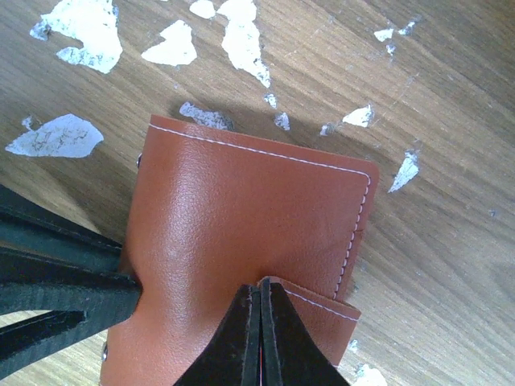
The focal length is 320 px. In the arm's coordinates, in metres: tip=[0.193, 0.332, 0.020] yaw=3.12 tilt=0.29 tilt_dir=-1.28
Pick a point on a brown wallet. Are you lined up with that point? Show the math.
Brown wallet: pixel (233, 209)
Spot straight below the gripper: (265, 273)
Gap right in the picture ≈ -0.008 m
Gap up in the picture ≈ 0.028 m
Picture right, in the arm's axes = (cos(yaw), sin(yaw)) = (cos(3.12), sin(3.12)) = (-1.000, 0.022)
Picture up, in the arm's axes = (-sin(yaw), cos(yaw)) = (-0.022, -1.000)
Move = gap right × picture right + gap up × picture up = -0.008 × (-1.000, 0.022) + 0.028 × (-0.022, -1.000) = (0.007, -0.028) m
Goal = tip + move = (0.193, 0.332) + (0.007, -0.028) = (0.200, 0.304) m
Distance to move = √(0.007² + (-0.028)²) = 0.029 m
Lined up (within 0.02 m)? 0.029 ≥ 0.02, so no
